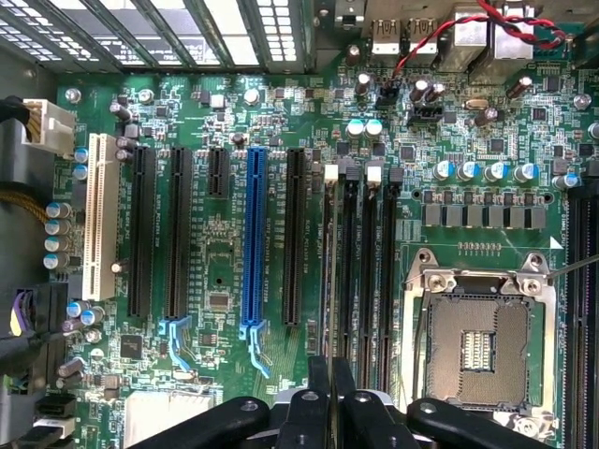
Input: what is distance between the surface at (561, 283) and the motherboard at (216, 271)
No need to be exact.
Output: Around 18 cm
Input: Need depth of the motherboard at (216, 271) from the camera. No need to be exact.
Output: Around 20 cm
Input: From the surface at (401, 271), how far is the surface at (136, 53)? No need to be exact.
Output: Around 17 cm
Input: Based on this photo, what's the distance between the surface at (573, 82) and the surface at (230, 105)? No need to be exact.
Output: Around 18 cm
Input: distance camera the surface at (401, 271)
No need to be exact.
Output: Around 19 cm
